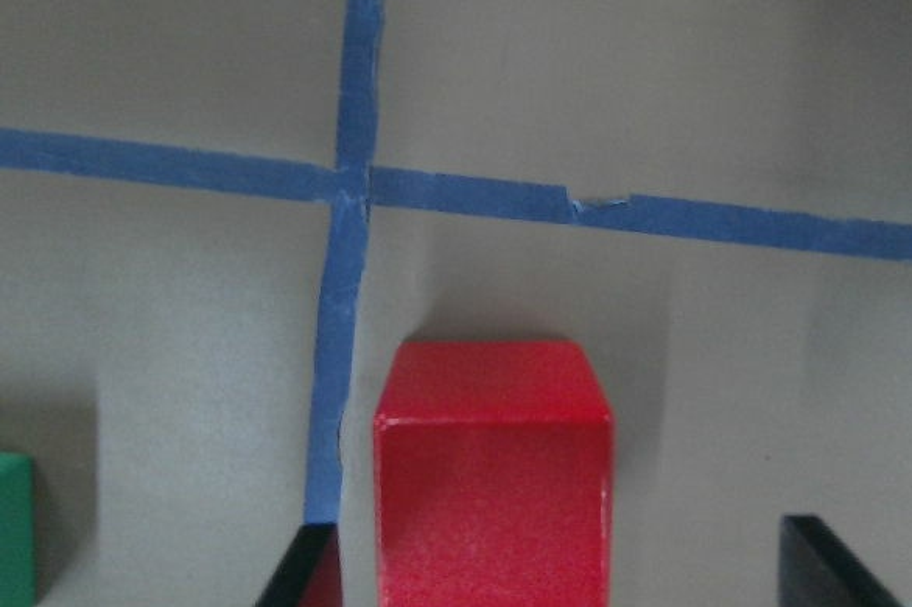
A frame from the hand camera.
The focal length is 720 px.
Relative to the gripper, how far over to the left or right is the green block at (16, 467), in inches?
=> Left: 5.5 inches
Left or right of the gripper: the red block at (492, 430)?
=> Left
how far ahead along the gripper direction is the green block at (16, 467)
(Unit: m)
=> 0.030 meters
